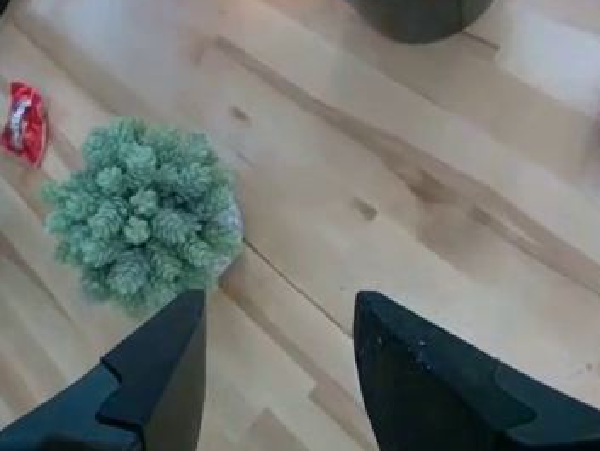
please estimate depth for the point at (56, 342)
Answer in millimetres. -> 532 mm
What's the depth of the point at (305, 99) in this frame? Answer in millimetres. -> 464 mm
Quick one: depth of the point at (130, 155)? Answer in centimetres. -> 36.3 cm
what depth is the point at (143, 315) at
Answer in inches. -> 19.4 in
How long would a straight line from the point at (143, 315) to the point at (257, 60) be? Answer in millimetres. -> 250 mm
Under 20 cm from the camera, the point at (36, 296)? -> nope
